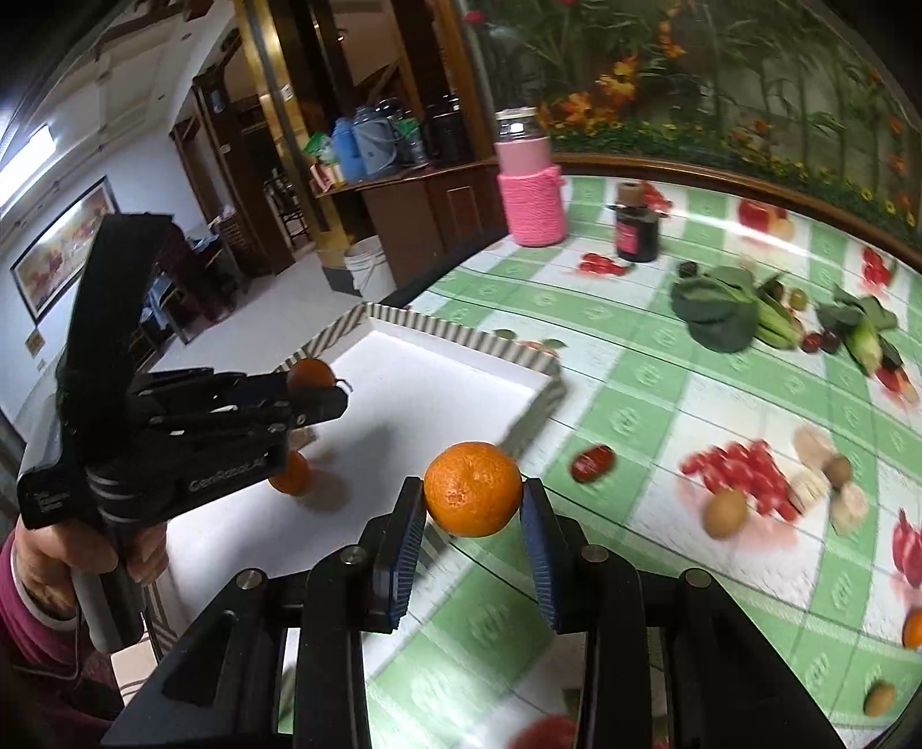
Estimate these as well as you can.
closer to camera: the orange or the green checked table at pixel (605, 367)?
The orange
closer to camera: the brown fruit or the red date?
The brown fruit
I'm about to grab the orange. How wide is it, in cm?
Roughly 3.1 cm
